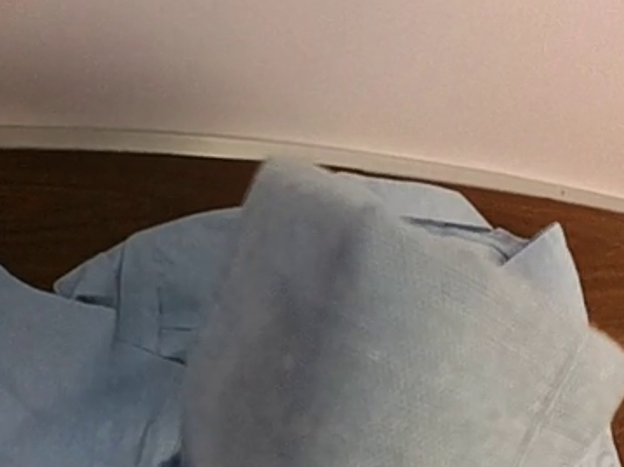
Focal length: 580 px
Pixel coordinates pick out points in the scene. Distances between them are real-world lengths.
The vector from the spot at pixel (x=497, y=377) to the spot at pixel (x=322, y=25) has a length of fourteen inches.
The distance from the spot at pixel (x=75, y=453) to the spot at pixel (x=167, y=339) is four inches.
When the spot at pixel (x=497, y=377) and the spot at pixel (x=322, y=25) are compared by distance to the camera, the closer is the spot at pixel (x=497, y=377).
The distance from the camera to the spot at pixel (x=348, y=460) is three inches.
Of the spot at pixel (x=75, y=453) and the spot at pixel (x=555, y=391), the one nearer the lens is the spot at pixel (x=555, y=391).
